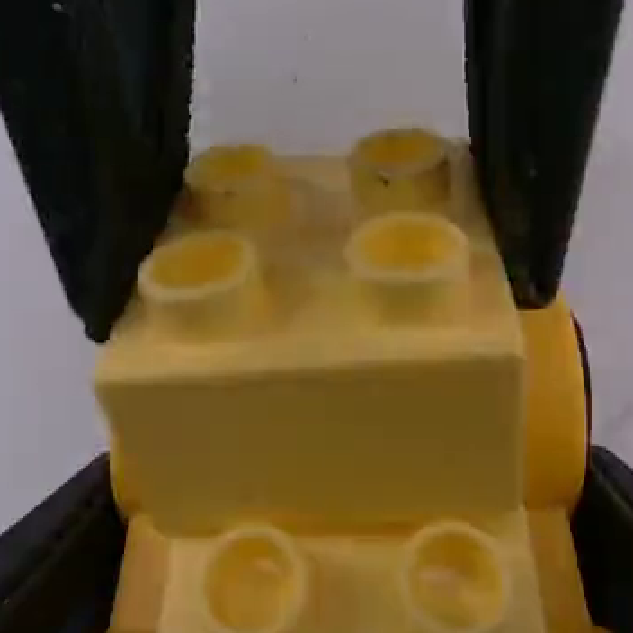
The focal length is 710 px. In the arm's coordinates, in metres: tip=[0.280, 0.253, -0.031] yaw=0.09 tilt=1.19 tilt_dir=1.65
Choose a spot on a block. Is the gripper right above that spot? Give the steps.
Block: pixel (452, 583)
Going straight down, the gripper lands at: (361, 490)
Offset right in the picture ≈ 0.006 m
Offset up in the picture ≈ -0.020 m
Picture right, in the arm's axes = (cos(yaw), sin(yaw)) = (cos(0.09), sin(0.09)) = (0.996, 0.090)
Picture up, in the arm's axes = (-sin(yaw), cos(yaw)) = (-0.090, 0.996)
Move = offset right * picture right + offset up * picture up = 0.006 * (0.996, 0.090) + (-0.020) * (-0.090, 0.996) = (0.008, -0.019) m
Goal = tip + move = (0.280, 0.253) + (0.008, -0.019) = (0.288, 0.234) m
Distance to move = sqrt(0.008^2 + (-0.019)^2) = 0.021 m
Lined up (within 0.02 m)? 0.021 >= 0.02, so no
